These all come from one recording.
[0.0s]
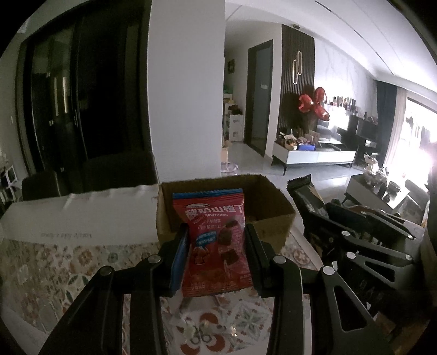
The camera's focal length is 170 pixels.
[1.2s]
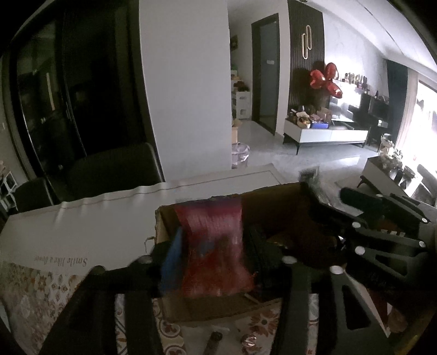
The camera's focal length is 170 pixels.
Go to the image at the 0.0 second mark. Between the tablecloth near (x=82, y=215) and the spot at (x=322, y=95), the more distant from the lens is the spot at (x=322, y=95).
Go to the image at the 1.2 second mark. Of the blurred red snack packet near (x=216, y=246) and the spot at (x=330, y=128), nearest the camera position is the blurred red snack packet near (x=216, y=246).
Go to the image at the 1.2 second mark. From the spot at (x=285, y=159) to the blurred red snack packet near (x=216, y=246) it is 2.101 m.
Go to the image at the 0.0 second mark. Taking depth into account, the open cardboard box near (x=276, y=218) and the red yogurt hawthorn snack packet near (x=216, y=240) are 0.177 m apart.
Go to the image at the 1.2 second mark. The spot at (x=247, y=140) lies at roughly 2.451 m from the camera.
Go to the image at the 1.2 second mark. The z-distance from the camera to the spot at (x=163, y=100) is 1.007 m.
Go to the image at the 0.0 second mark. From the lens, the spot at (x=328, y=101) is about 2.179 m away.
